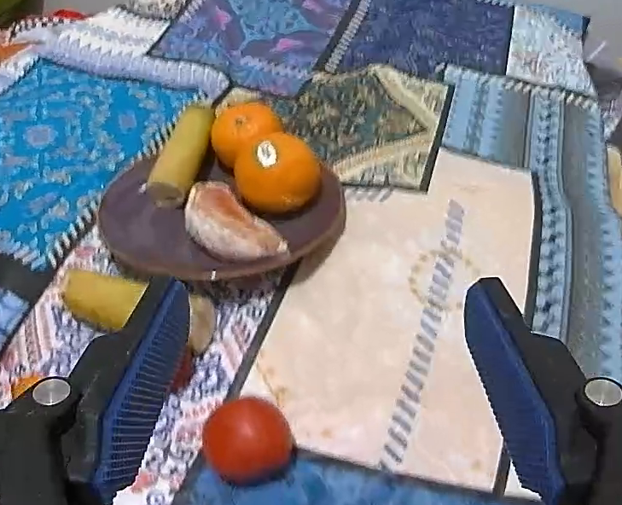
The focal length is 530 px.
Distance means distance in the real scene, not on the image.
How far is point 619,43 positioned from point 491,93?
110.4 centimetres

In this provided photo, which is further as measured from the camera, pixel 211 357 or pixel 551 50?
pixel 551 50

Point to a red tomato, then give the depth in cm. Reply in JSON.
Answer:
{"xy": [248, 440], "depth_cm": 26.7}

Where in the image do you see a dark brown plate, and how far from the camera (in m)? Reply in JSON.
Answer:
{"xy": [143, 229], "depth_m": 0.396}

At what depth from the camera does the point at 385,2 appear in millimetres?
640

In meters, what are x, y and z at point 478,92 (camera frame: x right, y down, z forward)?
(0.178, -0.166, 0.523)

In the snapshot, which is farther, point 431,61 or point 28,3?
point 28,3

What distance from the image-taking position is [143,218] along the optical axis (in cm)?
40.6

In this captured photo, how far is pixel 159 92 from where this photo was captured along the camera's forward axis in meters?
0.534

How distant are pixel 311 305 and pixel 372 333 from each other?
4.5 cm

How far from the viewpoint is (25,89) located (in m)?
0.538

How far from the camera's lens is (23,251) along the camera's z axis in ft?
1.263

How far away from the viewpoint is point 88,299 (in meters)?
0.336

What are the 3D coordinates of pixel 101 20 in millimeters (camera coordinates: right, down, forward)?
(-276, -291, 599)

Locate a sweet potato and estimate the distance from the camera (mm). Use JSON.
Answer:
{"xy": [233, 229], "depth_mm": 359}

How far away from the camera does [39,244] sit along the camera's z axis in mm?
388

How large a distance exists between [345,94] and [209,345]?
0.302 meters

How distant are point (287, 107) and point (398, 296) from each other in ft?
0.871

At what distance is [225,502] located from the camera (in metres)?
0.275
